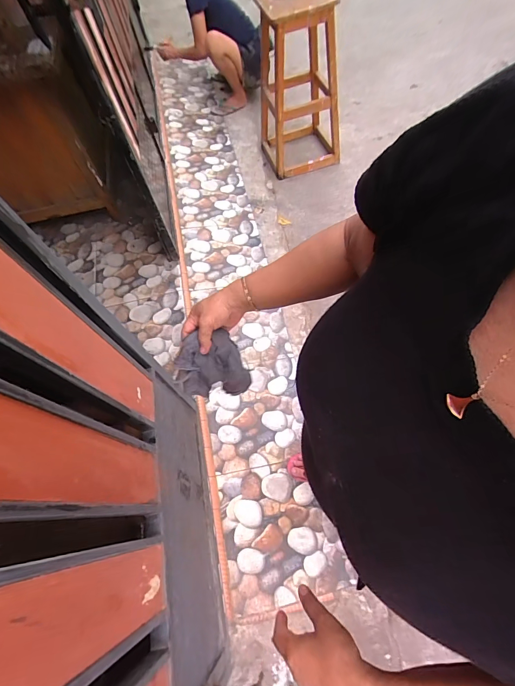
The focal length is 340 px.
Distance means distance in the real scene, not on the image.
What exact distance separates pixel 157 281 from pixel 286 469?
2.959 ft

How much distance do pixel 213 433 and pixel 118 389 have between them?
611 millimetres

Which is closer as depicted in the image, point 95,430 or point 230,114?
point 95,430

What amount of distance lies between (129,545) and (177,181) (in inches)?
66.79

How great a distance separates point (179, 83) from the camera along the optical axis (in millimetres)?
2170

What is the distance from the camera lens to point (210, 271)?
146.6 centimetres

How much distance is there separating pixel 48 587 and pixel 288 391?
97.2 cm

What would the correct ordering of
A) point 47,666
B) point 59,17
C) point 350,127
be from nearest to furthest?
point 47,666
point 59,17
point 350,127

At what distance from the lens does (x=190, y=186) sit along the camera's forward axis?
1739 mm

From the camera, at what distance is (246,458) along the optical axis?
44.27 inches

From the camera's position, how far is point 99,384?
53.5cm

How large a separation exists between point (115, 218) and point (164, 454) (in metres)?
1.249

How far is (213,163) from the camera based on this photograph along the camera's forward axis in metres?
1.834

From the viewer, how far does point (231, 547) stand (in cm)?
100.4

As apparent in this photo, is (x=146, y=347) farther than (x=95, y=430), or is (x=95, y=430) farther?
(x=146, y=347)

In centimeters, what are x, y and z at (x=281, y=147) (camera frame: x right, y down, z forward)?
(13.4, -109.2, 186.9)

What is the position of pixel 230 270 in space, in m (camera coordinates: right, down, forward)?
(-0.119, -0.318, 1.465)

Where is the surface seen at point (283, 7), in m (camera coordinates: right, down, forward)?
(0.103, -1.347, 1.346)

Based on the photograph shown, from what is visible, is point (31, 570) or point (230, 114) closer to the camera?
point (31, 570)

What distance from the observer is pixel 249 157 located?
1874 millimetres

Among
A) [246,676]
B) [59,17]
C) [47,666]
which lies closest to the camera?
[47,666]

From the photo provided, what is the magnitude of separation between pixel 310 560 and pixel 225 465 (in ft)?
1.231

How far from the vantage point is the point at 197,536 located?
890 mm
